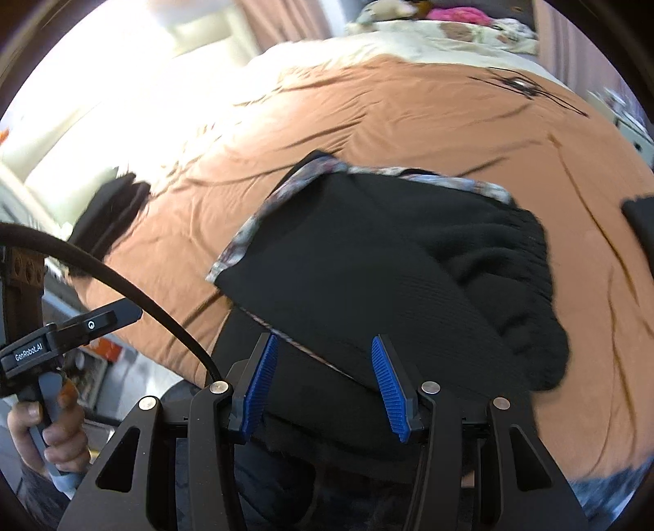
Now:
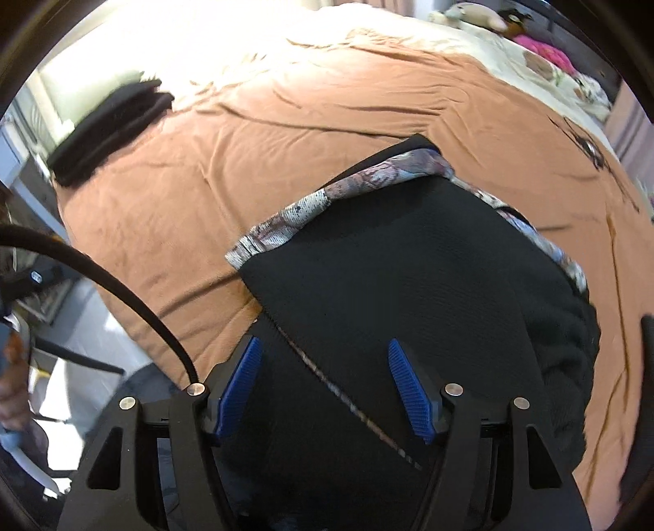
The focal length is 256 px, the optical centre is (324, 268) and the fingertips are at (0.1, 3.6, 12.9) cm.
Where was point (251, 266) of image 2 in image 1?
[221, 278]
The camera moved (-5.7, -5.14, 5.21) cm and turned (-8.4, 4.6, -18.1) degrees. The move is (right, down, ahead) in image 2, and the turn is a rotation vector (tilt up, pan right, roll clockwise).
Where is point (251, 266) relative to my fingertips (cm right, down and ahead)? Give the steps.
In image 1: (221, 278)
Lens distortion: small
Corrected for the turn = (221, 278) rotated by (8.4, -4.6, 18.1) degrees = (203, 203)
Shift in y = 203 - 266 = -63 px
Pixels from centre = 203 - 268 = -65 px
Depth = (focal length * move down - pixels from centre * move ahead) / shift = (256 * (-5.14) - (-65) * 5.21) / (-63) = (-1315.84 - (-338.65)) / (-63) = -977.19 / (-63) = 15.5 cm
Right of the camera ~ -4.6 cm
Down from the camera ~ -0.1 cm
Offset = (right, down, depth) - fingertips = (-4.6, -0.1, 15.5) - (0.1, 3.6, 12.9) = (-4.7, -3.7, 2.6) cm
Between the fingers? no
